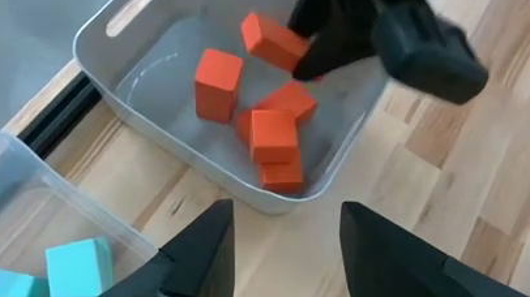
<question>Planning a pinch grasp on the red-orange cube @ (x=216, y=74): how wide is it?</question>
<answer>~3.1 centimetres</answer>
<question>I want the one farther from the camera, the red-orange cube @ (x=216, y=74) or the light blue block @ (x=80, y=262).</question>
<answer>the red-orange cube</answer>
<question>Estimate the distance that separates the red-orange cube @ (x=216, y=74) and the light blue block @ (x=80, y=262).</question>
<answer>~15.2 centimetres</answer>
